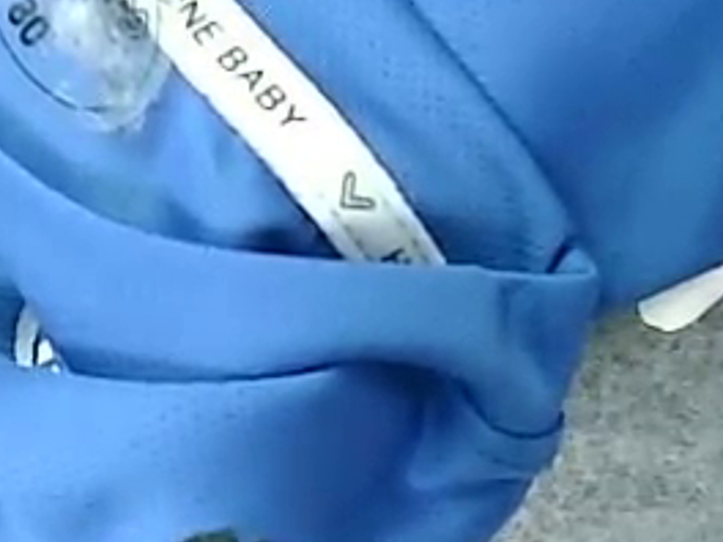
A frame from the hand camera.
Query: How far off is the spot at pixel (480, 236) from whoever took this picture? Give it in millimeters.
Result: about 151 millimeters
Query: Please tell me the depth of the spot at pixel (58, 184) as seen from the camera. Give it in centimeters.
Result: about 14.4 centimeters
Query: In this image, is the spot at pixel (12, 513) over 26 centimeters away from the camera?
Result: nope
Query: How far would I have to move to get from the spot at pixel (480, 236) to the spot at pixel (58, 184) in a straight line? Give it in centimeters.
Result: about 5.1 centimeters
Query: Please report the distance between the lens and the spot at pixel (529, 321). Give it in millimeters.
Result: about 146 millimeters
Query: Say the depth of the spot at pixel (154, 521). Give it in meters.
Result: about 0.135 meters
